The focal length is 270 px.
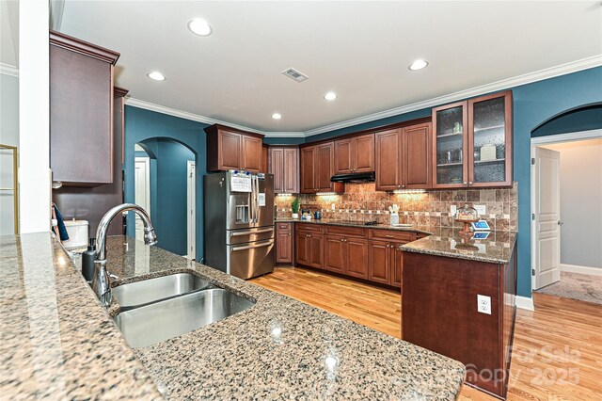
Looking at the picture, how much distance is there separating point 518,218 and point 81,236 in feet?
15.2

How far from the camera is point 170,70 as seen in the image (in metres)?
2.89

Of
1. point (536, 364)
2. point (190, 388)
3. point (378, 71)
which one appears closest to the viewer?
point (190, 388)

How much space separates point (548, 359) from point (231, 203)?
391 cm

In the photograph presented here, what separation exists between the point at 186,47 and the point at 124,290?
2186 mm

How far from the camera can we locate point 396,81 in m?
3.21

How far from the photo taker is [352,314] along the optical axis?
2979 mm

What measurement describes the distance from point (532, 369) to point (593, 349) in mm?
778

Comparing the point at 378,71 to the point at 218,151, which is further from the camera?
the point at 218,151

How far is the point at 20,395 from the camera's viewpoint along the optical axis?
0.68ft

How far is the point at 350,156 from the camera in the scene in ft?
14.9

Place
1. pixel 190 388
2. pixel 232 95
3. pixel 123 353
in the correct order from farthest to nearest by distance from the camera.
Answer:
pixel 232 95, pixel 190 388, pixel 123 353

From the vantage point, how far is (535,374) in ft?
6.44

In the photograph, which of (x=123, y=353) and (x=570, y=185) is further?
(x=570, y=185)

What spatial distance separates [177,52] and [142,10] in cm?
55

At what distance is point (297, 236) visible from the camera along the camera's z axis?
4977 mm

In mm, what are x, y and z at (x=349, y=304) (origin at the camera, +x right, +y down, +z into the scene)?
(595, 1277, 3266)

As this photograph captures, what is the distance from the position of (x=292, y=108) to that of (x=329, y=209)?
2079 millimetres

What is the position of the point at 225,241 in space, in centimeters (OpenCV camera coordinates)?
(-119, 64, 417)

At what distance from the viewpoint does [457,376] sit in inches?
23.0

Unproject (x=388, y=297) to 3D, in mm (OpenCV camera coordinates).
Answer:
(1142, 1277, 3488)

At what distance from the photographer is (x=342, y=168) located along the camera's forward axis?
15.3 feet

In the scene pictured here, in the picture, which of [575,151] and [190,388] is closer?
[190,388]
